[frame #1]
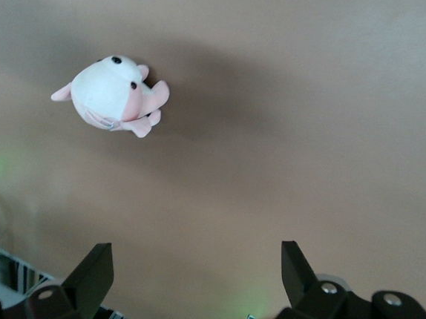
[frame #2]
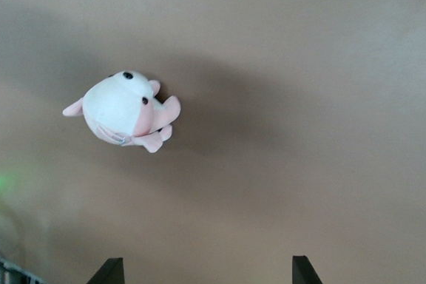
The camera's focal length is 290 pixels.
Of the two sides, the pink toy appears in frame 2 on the left.
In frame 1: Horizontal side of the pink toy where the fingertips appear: right
